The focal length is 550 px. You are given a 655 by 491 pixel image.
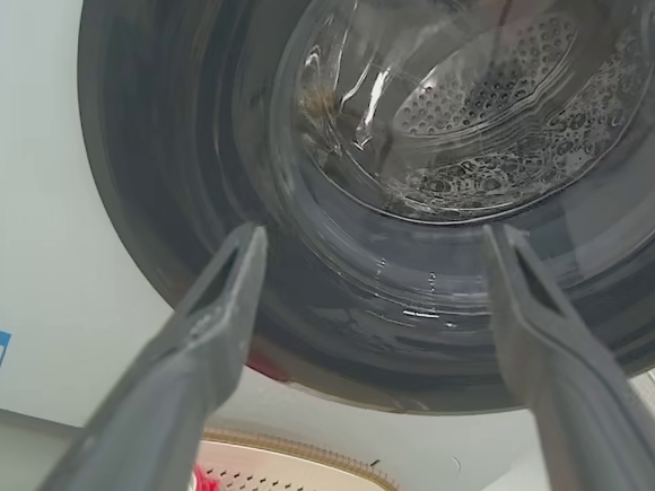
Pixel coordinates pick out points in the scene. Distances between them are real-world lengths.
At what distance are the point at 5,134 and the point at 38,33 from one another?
0.078m

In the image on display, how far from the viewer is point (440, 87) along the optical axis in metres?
0.363

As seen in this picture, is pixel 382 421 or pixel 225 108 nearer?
pixel 225 108

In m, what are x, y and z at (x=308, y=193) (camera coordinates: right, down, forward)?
(-0.012, -0.038, 0.399)

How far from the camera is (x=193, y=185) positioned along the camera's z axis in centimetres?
35.9

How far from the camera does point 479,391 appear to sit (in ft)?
1.422

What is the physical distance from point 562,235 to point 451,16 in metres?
0.199

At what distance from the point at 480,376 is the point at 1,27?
0.397 metres

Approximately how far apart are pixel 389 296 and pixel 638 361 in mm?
210

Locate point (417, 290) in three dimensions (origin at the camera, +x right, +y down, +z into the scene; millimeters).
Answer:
(71, 35, 430)

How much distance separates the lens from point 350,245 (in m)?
0.420

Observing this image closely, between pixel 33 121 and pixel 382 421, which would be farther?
pixel 382 421

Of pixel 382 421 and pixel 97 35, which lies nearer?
pixel 97 35

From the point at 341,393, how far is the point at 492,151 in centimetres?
22.1

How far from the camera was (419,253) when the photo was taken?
434 mm

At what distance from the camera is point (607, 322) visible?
42.3 cm

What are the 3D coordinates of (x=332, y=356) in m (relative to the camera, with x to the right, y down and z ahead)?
(0.005, 0.085, 0.430)

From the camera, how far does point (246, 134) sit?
0.350m

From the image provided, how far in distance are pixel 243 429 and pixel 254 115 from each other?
1.100 feet

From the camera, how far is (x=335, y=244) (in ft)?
1.364

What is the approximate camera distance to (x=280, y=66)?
1.055ft
